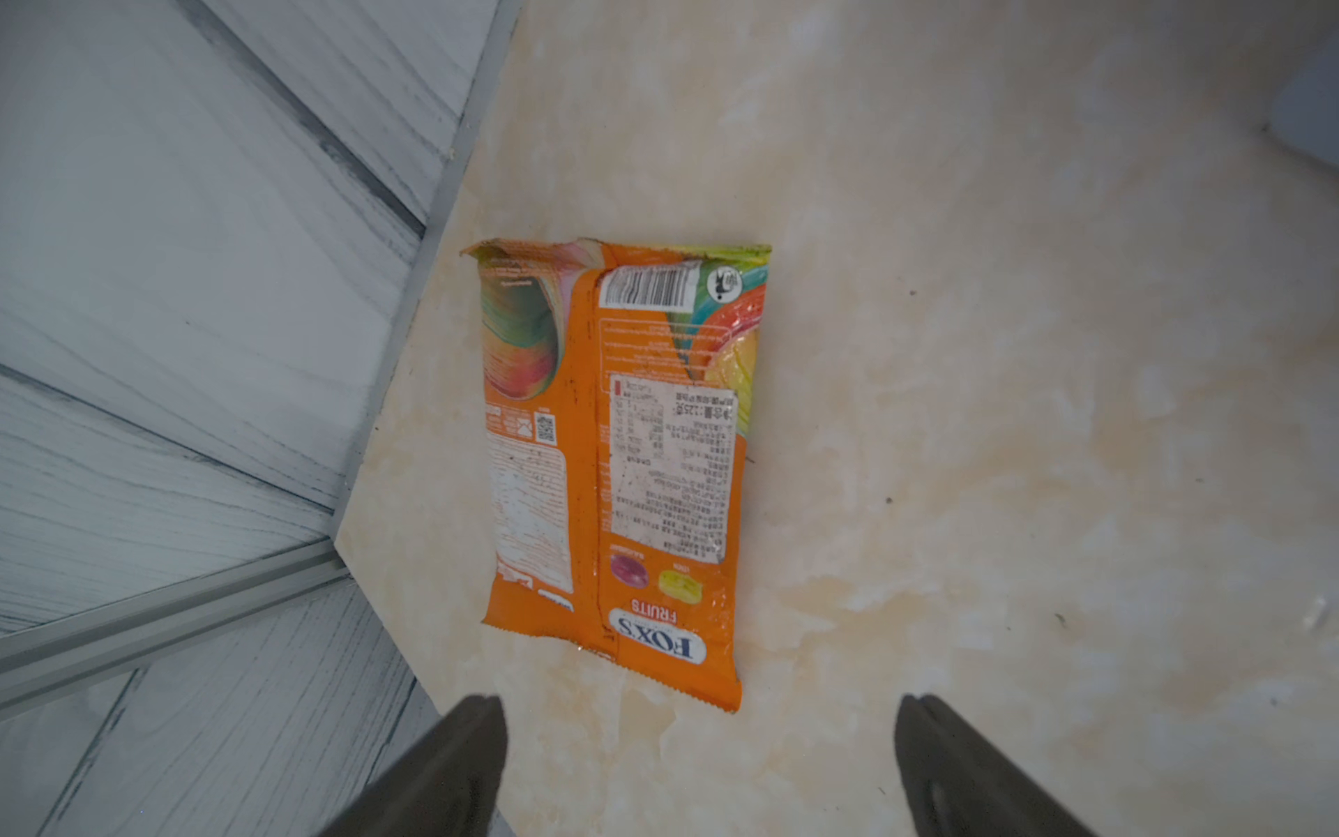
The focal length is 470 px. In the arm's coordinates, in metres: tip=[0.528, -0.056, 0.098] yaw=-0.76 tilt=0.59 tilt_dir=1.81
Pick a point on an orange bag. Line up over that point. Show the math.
Orange bag: pixel (617, 449)
Spot straight below the gripper: (798, 557)
Offset right in the picture ≈ -0.061 m
Offset up in the picture ≈ 0.034 m
Picture right, in the arm's axes = (cos(yaw), sin(yaw)) = (cos(-0.76), sin(-0.76)) = (0.725, -0.689)
Picture up, in the arm's axes = (-sin(yaw), cos(yaw)) = (0.689, 0.725)
Move = offset right × picture right + offset up × picture up = -0.061 × (0.725, -0.689) + 0.034 × (0.689, 0.725) = (-0.021, 0.067) m
Goal = tip + move = (0.528, -0.056) + (-0.021, 0.067) = (0.507, 0.011) m
Length of the move = √((-0.021)² + 0.067²) = 0.070 m
Lined up before moving (within 0.02 m)? 0.070 ≥ 0.02, so no
